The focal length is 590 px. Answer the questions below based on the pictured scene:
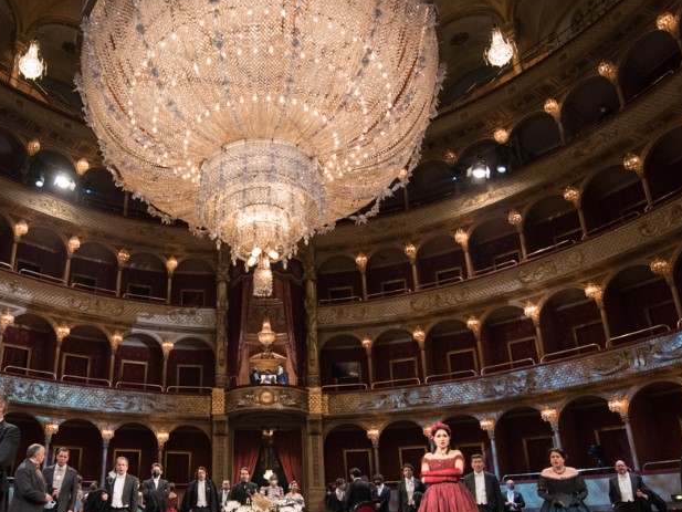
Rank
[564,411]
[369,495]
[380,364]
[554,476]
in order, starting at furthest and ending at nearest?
1. [380,364]
2. [564,411]
3. [369,495]
4. [554,476]

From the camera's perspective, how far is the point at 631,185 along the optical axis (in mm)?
20263

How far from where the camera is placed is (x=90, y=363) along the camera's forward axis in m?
20.2

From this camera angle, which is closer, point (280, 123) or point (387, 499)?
point (280, 123)

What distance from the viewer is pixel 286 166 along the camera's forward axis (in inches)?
295

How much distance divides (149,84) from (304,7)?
6.87ft

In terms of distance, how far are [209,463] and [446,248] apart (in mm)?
11920

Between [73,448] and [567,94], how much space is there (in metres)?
20.0

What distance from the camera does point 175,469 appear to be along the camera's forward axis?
19.9m

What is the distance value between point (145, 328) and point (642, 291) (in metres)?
16.3

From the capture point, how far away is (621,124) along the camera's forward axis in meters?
18.7

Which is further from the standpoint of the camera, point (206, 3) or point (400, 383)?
point (400, 383)

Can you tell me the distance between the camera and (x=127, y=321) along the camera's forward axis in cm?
2024

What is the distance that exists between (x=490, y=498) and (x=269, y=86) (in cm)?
637

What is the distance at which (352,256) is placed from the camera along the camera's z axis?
2287 centimetres

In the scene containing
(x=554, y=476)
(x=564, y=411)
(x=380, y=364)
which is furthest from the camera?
(x=380, y=364)

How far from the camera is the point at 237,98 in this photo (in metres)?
7.35

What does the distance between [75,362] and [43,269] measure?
3.58m

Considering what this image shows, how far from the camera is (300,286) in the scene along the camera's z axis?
878 inches

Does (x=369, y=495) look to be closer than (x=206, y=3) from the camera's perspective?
No

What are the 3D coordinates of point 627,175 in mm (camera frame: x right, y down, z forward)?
(8702, -2296, 20151)

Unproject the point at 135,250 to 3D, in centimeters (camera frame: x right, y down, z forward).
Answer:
(-788, -14, 2158)

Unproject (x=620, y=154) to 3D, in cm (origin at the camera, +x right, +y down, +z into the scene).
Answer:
(793, -275, 1888)
